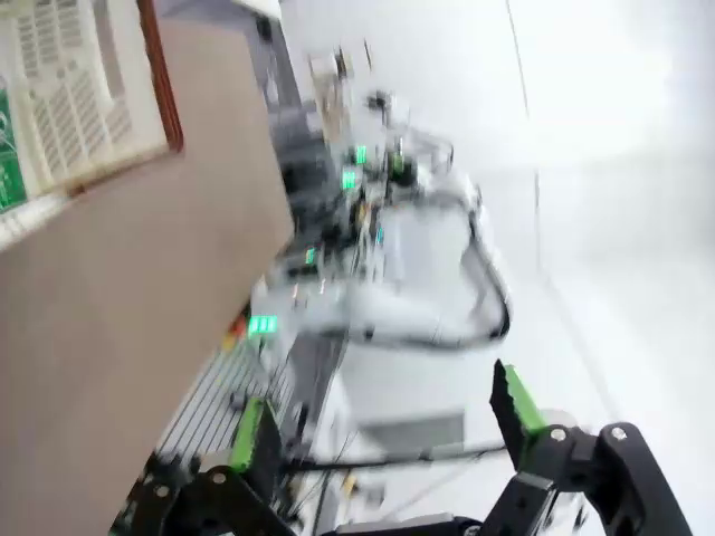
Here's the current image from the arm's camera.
- Would you say the point at <135, 446> is behind the point at <200, 392>, depth-wise, from the camera's view? (Y/N)
- N
- How far does the point at <312, 227> lie from the point of view of this shot?
- 308.9 centimetres
- Of the point at <240, 347> and the point at <130, 35>, which sits deeper in the scene?
- the point at <240, 347>
- Estimate the distance between the camera and the point at <695, 413>.
- 213.9 centimetres
- Looking at this photo, what's the depth of the point at <373, 498>?
- 163.7 centimetres
- How far is the point at <200, 392> located from the point at <695, 413>?
- 314.1 centimetres
